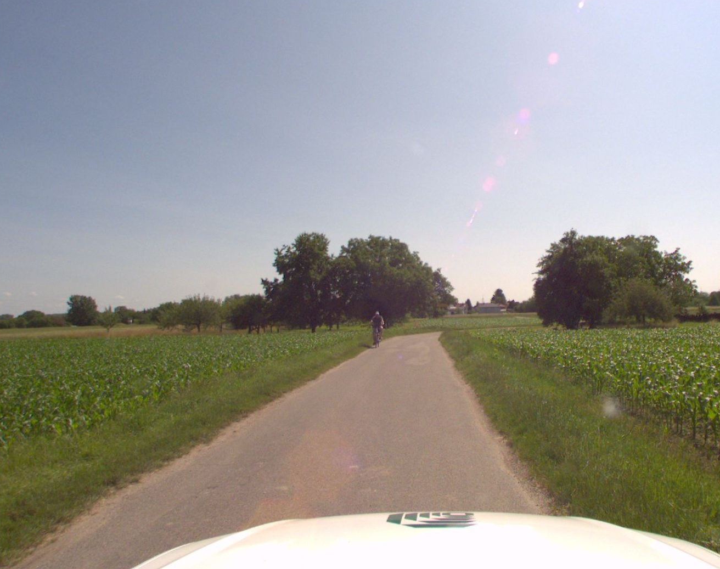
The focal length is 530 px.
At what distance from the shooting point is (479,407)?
8.44 metres

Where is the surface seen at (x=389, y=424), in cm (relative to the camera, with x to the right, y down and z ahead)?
(44, 196, 746)

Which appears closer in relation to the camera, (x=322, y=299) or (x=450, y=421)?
(x=450, y=421)

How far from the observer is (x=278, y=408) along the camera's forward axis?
9599 mm

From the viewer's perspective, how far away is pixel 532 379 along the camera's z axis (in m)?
10.5

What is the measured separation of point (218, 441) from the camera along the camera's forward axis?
720 cm

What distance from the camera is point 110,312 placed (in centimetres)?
7703

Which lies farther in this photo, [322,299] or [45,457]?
[322,299]

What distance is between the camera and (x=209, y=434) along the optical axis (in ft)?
23.9

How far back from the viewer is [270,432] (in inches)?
297

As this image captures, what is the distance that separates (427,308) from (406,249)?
9.10 meters

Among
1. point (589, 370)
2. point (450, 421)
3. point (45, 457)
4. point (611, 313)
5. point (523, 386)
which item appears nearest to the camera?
point (45, 457)

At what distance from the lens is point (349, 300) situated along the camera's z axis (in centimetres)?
6990

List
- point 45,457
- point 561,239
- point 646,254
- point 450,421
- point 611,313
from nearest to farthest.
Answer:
1. point 45,457
2. point 450,421
3. point 611,313
4. point 561,239
5. point 646,254

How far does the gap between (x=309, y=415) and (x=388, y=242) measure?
6373 cm

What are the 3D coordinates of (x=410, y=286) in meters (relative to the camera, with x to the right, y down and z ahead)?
(6.31, 0.24, 64.32)

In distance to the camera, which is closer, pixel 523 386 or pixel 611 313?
pixel 523 386

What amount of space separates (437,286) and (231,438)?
65.6 meters

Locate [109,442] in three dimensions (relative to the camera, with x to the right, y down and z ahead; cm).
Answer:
(-313, 198, 708)

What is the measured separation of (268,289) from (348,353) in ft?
173

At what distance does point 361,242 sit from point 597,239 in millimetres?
30397

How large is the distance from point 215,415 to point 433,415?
3227 mm

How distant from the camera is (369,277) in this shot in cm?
6681
